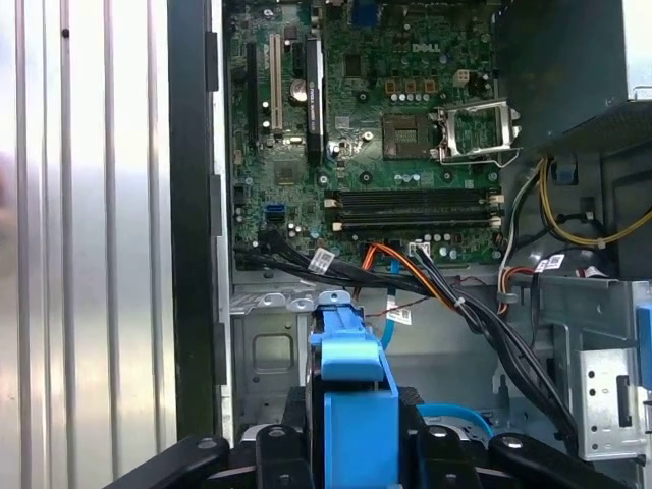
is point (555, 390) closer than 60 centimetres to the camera Yes
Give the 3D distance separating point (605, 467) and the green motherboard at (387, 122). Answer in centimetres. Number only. 30.1
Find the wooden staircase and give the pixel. Wooden staircase not visible
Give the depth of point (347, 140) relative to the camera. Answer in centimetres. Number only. 36.6
